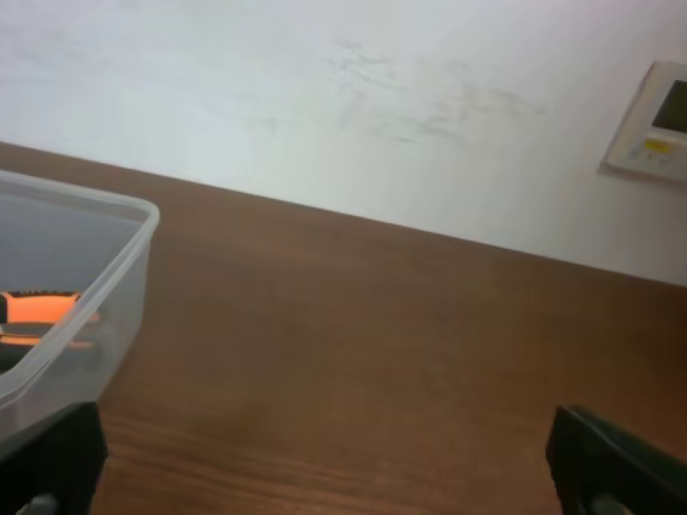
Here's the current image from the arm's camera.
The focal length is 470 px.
* **pixel (26, 376) depth (cm):** 17.2
* **pixel (85, 199) depth (cm):** 30.6
* **closest between pixel (593, 378) and pixel (673, 156):** pixel (593, 378)
* **real distance pixel (673, 156) to pixel (467, 252) (cm):** 26.6
* **distance from camera to pixel (278, 135) (cm):** 58.9
* **camera depth of pixel (309, 23) (cm):** 53.0
* **pixel (467, 252) camera distance (cm):** 61.7
* **est. distance pixel (593, 378) to pixel (85, 199) (cm):** 45.0
